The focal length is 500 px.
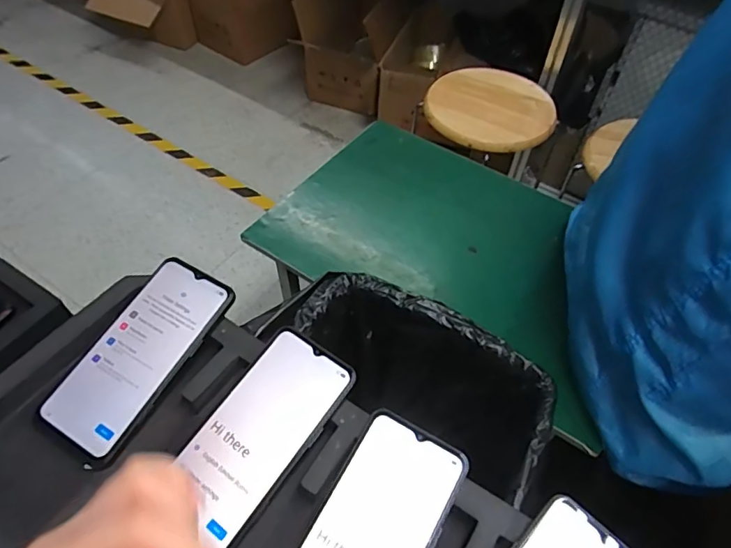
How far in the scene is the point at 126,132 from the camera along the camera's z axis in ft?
5.767

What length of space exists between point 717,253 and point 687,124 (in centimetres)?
11.9

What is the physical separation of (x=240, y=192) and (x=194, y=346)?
125.3 centimetres

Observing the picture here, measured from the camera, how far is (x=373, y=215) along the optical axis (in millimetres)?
860

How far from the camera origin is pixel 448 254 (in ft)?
2.664

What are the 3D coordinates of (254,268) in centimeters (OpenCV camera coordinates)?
(-31.4, -1.5, 141.7)

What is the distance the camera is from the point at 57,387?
0.390 metres

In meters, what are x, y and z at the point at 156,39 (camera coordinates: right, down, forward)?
(-0.849, -0.954, 2.042)

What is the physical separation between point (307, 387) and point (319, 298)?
260 millimetres

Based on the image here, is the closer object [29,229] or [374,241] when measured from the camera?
[374,241]

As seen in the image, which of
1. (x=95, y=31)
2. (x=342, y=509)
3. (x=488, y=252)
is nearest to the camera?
(x=342, y=509)

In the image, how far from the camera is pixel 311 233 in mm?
839

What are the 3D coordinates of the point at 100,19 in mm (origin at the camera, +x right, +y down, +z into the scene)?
(-1087, -1044, 2062)

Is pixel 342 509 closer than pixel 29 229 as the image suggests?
Yes

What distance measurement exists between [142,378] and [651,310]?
1.487ft

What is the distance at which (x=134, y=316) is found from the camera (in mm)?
414

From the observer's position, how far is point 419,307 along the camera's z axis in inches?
24.79

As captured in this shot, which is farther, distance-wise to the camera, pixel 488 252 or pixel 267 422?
pixel 488 252

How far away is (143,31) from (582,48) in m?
1.698

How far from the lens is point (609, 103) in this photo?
4.222 ft

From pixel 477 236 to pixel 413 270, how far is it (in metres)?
0.139

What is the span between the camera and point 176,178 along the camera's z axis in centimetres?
163.7

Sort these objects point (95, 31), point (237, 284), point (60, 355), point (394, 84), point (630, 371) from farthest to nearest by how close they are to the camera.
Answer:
point (95, 31), point (394, 84), point (237, 284), point (630, 371), point (60, 355)
